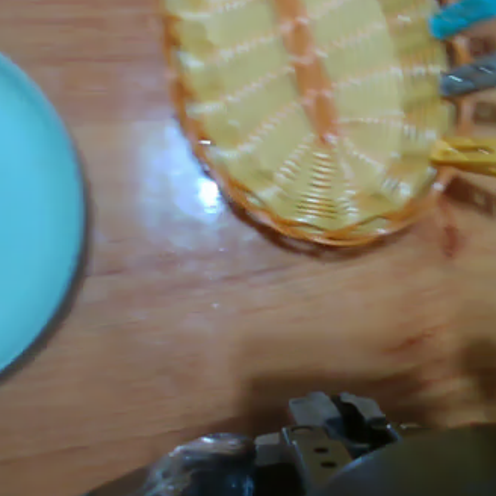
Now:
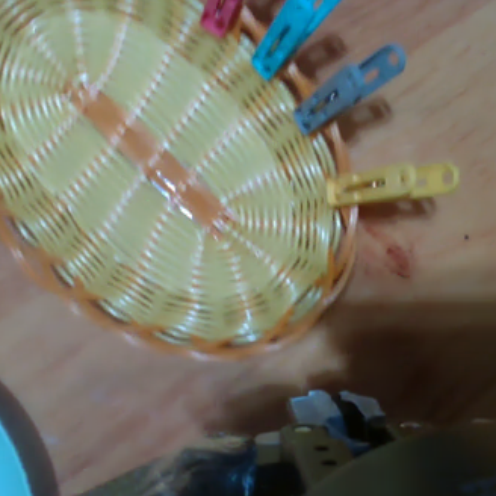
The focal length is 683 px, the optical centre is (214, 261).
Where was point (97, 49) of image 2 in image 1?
out of view
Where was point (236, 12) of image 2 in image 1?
out of view
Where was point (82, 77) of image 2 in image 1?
out of view
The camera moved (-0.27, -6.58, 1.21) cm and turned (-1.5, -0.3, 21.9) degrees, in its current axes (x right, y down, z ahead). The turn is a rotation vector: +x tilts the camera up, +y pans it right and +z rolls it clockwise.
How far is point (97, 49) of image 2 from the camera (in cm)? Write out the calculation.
In image 1: out of view, so can't triangulate
Depth: about 32.9 cm
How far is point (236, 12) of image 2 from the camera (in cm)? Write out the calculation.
In image 1: out of view, so can't triangulate
Depth: about 29.6 cm
